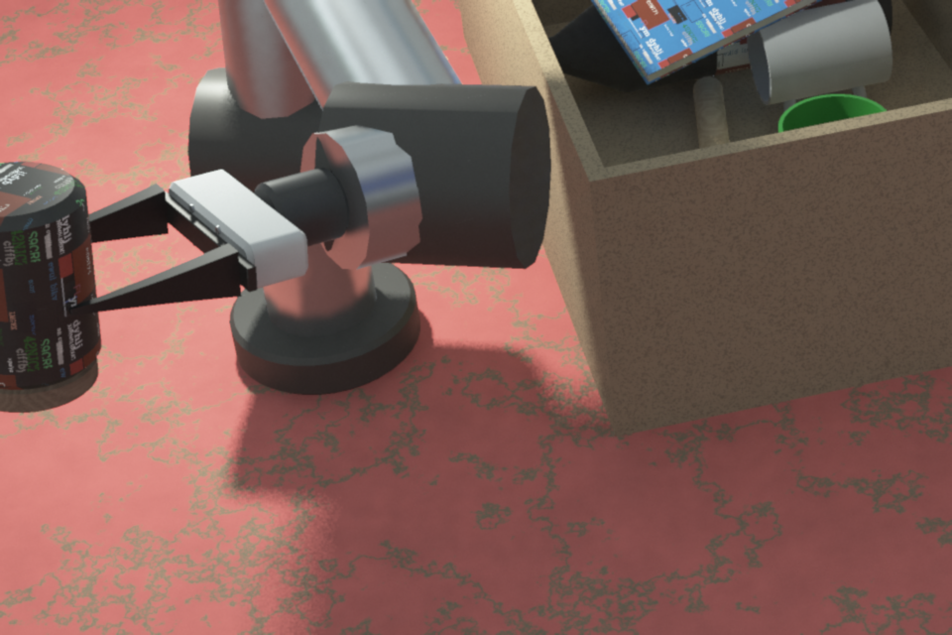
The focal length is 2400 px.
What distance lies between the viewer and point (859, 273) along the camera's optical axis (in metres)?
1.67

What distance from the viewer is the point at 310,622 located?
1599 mm

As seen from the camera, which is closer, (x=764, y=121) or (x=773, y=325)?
(x=773, y=325)

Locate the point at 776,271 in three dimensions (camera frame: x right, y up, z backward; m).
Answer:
(0.208, 0.032, -1.659)

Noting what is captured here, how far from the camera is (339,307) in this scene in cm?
178.6

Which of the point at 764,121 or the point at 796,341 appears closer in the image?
the point at 796,341

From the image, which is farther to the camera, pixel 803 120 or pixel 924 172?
pixel 803 120

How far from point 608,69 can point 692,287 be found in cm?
43.2

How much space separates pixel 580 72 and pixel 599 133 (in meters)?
0.06

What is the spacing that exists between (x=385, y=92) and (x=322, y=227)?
95 millimetres

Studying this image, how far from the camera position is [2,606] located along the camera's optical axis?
1646mm

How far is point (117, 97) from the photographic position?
7.158 feet

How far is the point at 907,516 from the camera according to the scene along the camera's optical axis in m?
1.62

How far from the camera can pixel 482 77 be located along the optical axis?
83.13 inches

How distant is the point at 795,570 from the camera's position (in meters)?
1.59

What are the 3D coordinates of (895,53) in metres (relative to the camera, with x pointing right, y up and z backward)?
(0.365, 0.230, -2.086)

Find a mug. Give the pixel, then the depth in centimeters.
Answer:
[821, 53], 195.2 centimeters

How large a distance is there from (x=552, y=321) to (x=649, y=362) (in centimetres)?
16.6
